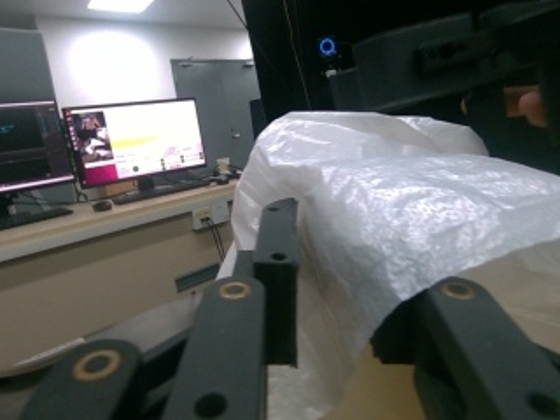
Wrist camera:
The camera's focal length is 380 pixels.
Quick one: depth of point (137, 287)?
146 cm.

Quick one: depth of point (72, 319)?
133 cm.

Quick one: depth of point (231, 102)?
491 cm.

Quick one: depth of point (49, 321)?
129 cm.

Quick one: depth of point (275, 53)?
141 cm.

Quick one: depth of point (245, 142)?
510 cm.

